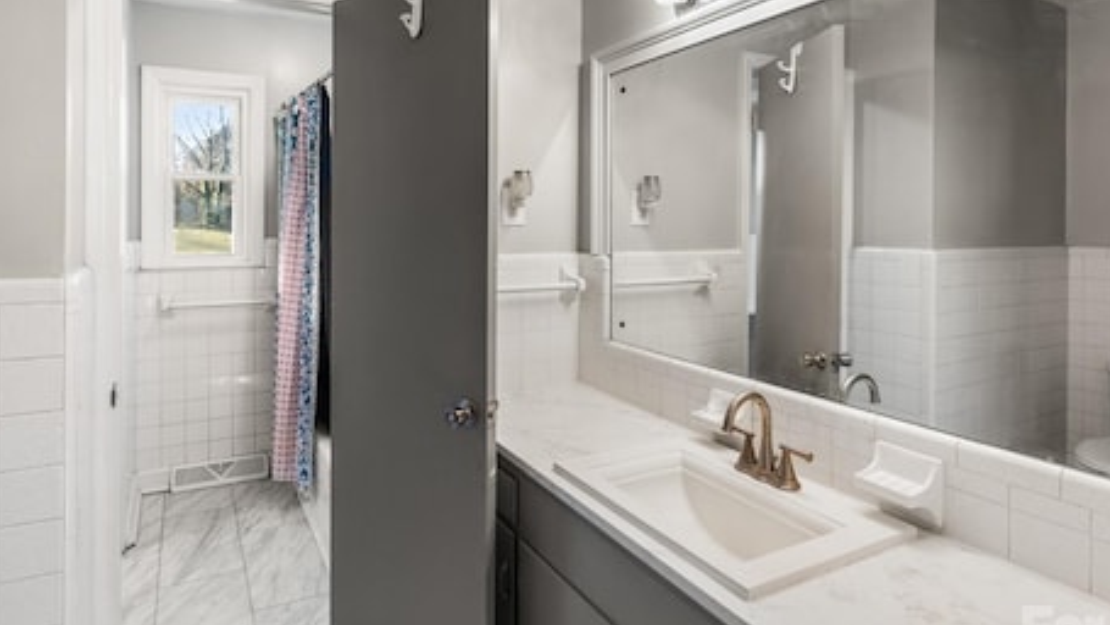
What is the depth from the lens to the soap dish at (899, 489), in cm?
118.4
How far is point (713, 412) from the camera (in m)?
1.640
